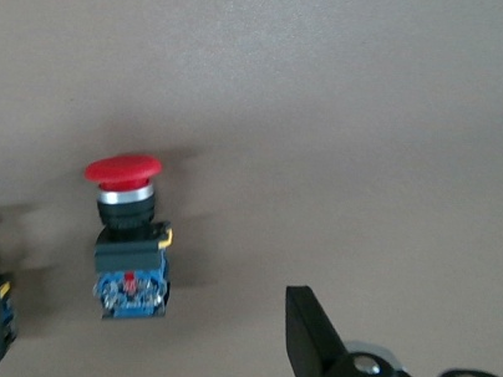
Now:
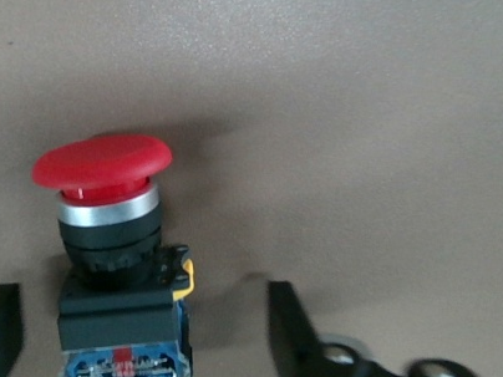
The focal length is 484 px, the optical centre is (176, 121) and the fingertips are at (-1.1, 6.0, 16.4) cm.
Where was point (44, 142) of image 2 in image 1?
[88, 158]
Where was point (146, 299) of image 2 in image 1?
[143, 246]
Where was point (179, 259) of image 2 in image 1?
[164, 228]
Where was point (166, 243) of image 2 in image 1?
[157, 220]
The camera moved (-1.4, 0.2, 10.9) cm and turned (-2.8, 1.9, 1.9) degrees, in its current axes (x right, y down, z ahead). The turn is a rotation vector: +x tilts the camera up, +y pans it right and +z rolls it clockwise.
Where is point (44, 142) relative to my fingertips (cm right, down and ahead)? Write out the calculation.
In image 1: (88, 158)
Lens distortion: small
Without the rotation = (88, 158) rotated by (2.8, -1.9, -1.9) degrees = (72, 138)
Parallax in x = 72 − 44 = 28 px
Pixels from centre = 72 − 176 = -104 px
Depth = (focal length × move right − pixels from centre × move ahead) / parallax = (484 × (-1.4) − (-104) × 10.9) / 28 = (-677.6 − (-1133.6)) / 28 = 456 / 28 = 16.3 cm
Right of the camera = (x − centre x) × depth / focal length = (44 − 176) × 16.3 / 484 = -4.4 cm
Down from the camera = (y − centre y) × depth / focal length = (142 − 121) × 16.3 / 484 = 0.7 cm
From the fingertips = (right, down, depth) − fingertips = (-4.4, 0.7, 16.3) − (-1.1, 6.0, 16.4) = (-3.3, -5.3, -0.1) cm
Between the fingers? no
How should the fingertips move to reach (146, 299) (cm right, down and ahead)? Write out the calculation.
In image 1: (143, 246)
Lens distortion: small
Without the rotation = (143, 246) rotated by (2.8, -1.9, -1.9) degrees = (131, 223)
Parallax in y = 223 − 299 = -76 px
Pixels from centre = 223 − 121 = 102 px
Depth = (focal length × move down − pixels from centre × move ahead) / parallax = (484 × 0.2 − 102 × 10.9) / (-76) = (96.8 − 1111.8) / (-76) = -1015 / (-76) = 13.4 cm
Right of the camera = (x − centre x) × depth / focal length = (146 − 176) × 13.4 / 484 = -0.8 cm
Down from the camera = (y − centre y) × depth / focal length = (299 − 121) × 13.4 / 484 = 4.9 cm
From the fingertips = (right, down, depth) − fingertips = (-0.8, 4.9, 13.4) − (-1.1, 6.0, 16.4) = (0.3, -1.1, -3.0) cm
Between the fingers? maybe
